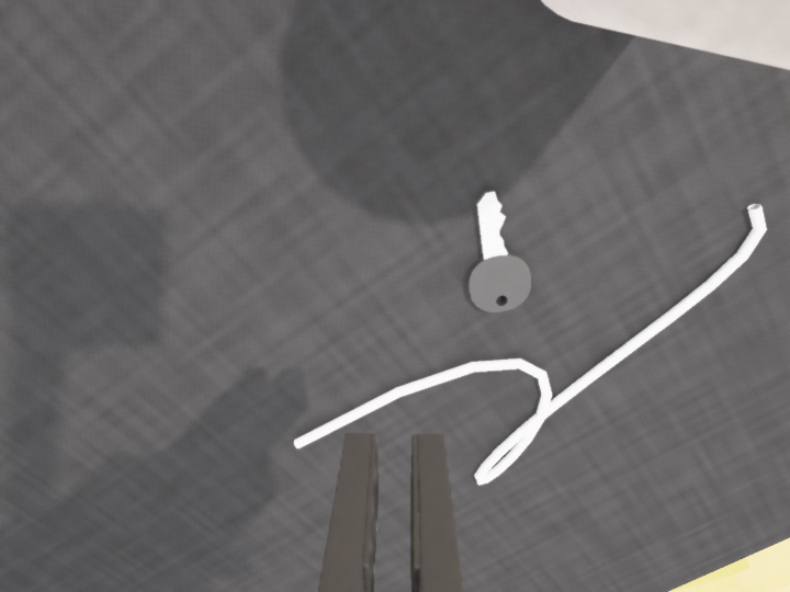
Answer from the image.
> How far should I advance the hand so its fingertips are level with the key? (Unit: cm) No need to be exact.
8cm
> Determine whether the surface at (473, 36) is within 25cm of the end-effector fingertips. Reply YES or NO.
YES
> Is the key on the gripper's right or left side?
right
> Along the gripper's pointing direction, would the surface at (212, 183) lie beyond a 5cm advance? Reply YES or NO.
YES
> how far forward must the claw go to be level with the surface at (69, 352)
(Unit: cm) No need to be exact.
7cm
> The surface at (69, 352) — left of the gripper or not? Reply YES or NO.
YES
